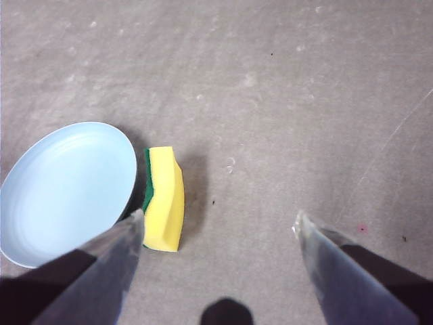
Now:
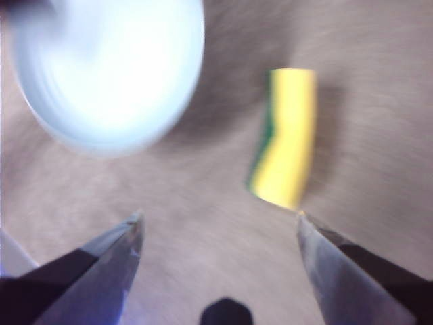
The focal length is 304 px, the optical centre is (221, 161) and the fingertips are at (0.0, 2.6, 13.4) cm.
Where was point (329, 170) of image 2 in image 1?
[200, 216]
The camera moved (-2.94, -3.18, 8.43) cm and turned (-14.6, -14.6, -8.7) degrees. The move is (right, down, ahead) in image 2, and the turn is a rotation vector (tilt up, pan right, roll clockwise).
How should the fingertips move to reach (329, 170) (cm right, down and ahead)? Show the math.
Same point in image 1: (200, 216)
Lens distortion: small
Corrected for the turn = (200, 216) rotated by (14.6, 14.6, 8.7) degrees = (276, 140)
Disparity in x = 276 - 329 = -53 px
Pixels from centre = 276 - 221 = 55 px
Depth = (focal length * move right - pixels from centre * move ahead) / disparity = (304 * (-2.94) - 55 * 8.43) / (-53) = (-893.76 - 463.65) / (-53) = -1357.41 / (-53) = 25.6 cm
Right of the camera = (x - centre x) * depth / focal length = (329 - 221) * 25.6 / 304 = 9.1 cm
Down from the camera = (y - centre y) * depth / focal length = (170 - 161) * 25.6 / 304 = 0.8 cm
Offset = (right, down, depth) - fingertips = (9.1, 0.8, 25.6) - (0.0, 2.6, 13.4) = (9.1, -1.8, 12.2) cm
Between the fingers? no
